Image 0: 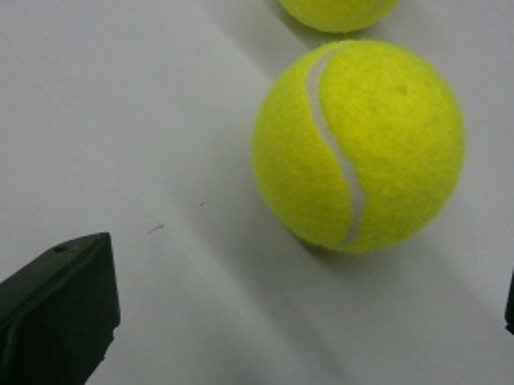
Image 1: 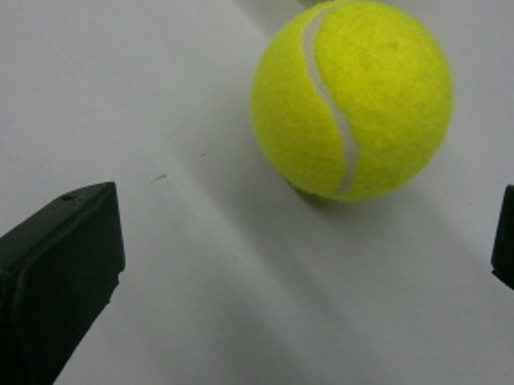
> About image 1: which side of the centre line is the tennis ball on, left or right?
Right
